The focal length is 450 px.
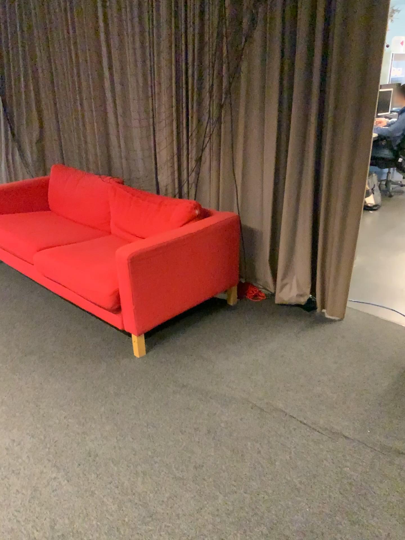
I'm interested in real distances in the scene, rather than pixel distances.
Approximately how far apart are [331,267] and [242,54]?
1.40 meters

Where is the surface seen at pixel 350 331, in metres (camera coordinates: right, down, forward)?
(0.90, 0.41, 2.73)

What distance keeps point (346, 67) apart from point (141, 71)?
5.35ft

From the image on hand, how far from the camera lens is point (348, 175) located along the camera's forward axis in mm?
2557

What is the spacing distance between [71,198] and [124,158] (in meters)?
0.58

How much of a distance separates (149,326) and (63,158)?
102 inches

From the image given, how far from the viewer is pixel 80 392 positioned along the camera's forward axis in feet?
7.41

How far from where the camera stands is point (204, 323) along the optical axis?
9.36ft

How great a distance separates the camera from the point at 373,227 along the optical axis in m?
4.52

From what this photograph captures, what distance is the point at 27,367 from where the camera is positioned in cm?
245

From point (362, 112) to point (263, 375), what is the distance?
149cm

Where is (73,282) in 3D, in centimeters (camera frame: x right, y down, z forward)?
(-75, 11, 263)

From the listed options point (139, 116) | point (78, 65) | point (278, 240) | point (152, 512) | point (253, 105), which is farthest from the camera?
point (78, 65)

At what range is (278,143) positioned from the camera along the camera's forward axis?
2752mm

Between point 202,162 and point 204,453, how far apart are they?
194cm

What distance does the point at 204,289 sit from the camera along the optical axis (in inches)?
109

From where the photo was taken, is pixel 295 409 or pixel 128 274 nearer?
pixel 295 409

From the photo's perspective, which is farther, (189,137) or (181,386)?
(189,137)

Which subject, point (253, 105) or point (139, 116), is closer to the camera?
point (253, 105)

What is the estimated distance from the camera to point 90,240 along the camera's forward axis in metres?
3.16

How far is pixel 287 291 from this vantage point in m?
3.00

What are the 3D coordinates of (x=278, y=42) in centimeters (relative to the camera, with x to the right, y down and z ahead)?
(44, -126, 256)

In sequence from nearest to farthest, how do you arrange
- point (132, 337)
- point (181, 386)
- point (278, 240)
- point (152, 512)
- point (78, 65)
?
point (152, 512) < point (181, 386) < point (132, 337) < point (278, 240) < point (78, 65)
